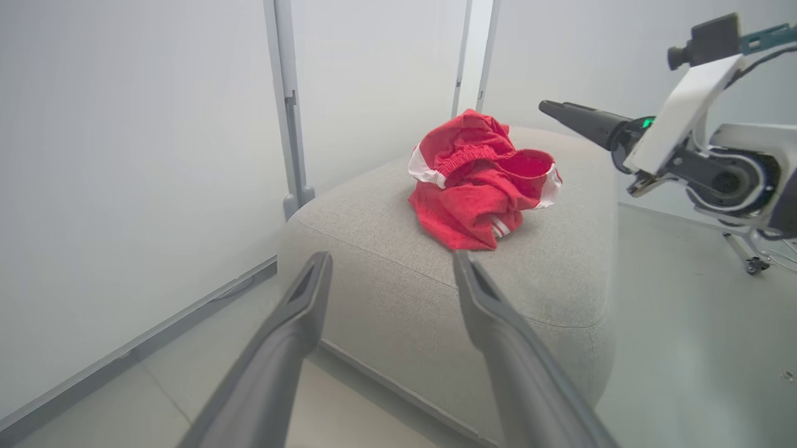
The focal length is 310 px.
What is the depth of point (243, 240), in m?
0.76
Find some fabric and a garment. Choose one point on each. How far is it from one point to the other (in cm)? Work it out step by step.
Fabric: at (394, 324), depth ≈ 43.9 cm
Garment: at (485, 181), depth ≈ 41.8 cm
Offset in the image plane ≈ 23.8 cm
Depth offset = 43.9 − 41.8 = 2.1 cm
Total distance = √(offset in the image plane² + depth offset²) = √(23.8² + 2.1²) = 23.9 cm
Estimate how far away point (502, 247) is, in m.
0.43
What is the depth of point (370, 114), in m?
1.03
